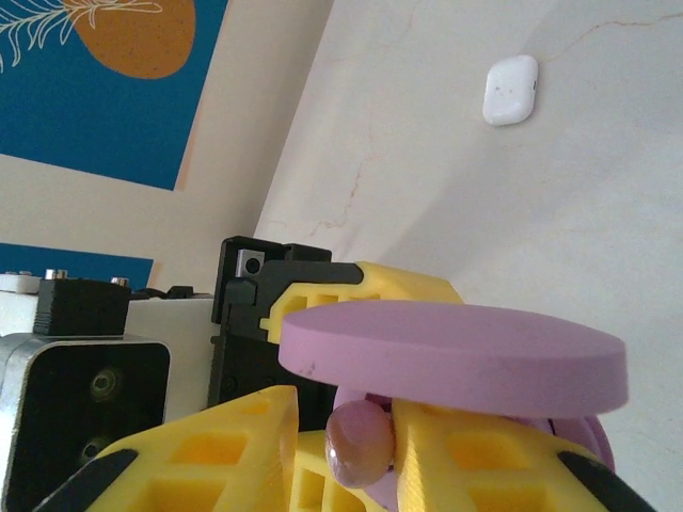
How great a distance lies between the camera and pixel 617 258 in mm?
305

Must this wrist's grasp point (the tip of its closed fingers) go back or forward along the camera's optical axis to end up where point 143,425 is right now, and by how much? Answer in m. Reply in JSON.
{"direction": "forward", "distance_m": 0.025}

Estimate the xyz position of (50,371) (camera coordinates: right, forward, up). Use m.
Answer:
(-0.068, 0.098, -0.028)

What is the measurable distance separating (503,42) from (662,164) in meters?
0.19

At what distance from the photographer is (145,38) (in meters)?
0.56

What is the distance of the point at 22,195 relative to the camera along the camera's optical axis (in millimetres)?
557

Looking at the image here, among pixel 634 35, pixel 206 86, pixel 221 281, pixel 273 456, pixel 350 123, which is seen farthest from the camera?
pixel 206 86

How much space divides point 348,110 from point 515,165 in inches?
10.37

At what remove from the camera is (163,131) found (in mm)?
620

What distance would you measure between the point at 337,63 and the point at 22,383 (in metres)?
0.59

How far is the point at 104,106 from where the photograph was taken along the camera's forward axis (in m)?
0.56

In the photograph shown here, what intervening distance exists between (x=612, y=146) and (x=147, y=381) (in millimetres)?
351

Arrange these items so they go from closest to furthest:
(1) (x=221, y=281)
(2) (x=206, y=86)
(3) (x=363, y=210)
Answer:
(1) (x=221, y=281)
(3) (x=363, y=210)
(2) (x=206, y=86)

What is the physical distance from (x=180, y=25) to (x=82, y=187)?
0.27 meters

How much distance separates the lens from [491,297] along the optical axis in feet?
1.24

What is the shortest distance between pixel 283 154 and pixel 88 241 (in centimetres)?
32.7

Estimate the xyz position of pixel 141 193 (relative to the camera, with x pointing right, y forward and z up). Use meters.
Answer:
(-0.303, 0.640, 0.094)

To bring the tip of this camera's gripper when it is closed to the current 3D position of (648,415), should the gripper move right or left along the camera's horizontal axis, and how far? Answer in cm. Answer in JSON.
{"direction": "right", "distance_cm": 20.8}

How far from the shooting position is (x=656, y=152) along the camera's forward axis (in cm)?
29.5

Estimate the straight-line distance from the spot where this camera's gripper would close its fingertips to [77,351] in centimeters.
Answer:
6.8

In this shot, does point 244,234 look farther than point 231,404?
Yes

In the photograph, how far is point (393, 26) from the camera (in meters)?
0.52

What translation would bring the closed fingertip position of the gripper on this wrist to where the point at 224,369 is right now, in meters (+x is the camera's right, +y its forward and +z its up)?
(-0.041, 0.050, -0.006)

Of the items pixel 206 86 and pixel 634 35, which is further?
pixel 206 86

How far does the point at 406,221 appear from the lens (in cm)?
46.3

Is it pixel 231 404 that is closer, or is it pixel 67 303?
pixel 231 404

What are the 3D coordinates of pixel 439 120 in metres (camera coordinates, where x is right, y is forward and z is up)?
(0.108, 0.445, 0.143)
